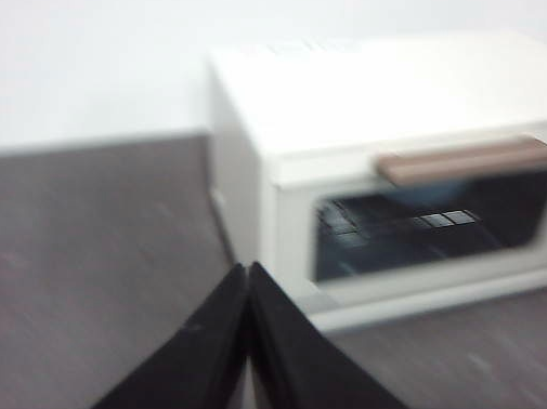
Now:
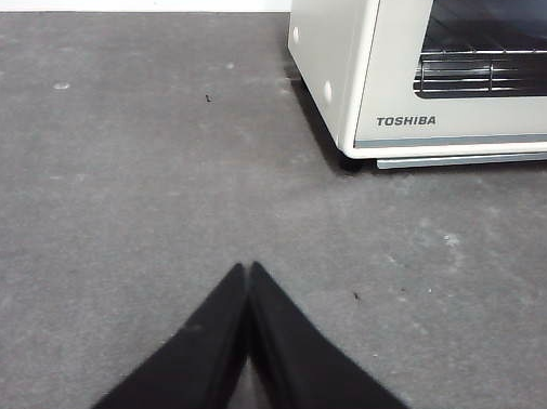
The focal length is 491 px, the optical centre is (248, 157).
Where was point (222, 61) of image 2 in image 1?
[158, 206]
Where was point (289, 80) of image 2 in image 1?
[216, 226]
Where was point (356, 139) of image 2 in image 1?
hidden
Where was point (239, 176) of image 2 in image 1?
hidden
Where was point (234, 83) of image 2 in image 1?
[170, 235]
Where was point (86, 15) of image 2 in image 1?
[27, 158]
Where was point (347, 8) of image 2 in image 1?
[251, 224]
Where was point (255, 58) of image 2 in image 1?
[187, 199]
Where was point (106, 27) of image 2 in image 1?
[48, 173]
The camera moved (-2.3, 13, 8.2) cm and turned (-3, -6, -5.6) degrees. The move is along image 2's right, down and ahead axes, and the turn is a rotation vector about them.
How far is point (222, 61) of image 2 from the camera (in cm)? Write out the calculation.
Same point in image 1: (158, 206)
Lens distortion: small
With the camera's turn undone = (158, 206) rotated by (3, 6, 5.6) degrees = (207, 173)
Shift in y = 173 - 61 = 112 px
Pixels from centre = 173 - 157 = 16 px
Depth = (focal length × move down - pixels from centre × move ahead) / shift = (491 × 13 - 16 × 8.2) / 112 = (6383 - 131.2) / 112 = 6251.8 / 112 = 55.8 cm
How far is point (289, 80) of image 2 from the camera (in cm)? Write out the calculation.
Same point in image 1: (216, 226)
Lens distortion: small
With the camera's turn undone = (216, 226) rotated by (3, 6, 5.6) degrees = (262, 199)
Shift in y = 199 - 80 = 119 px
Pixels from centre = 199 - 157 = 42 px
Depth = (focal length × move down - pixels from centre × move ahead) / shift = (491 × 13 - 42 × 8.2) / 119 = (6383 - 344.4) / 119 = 6038.6 / 119 = 50.7 cm
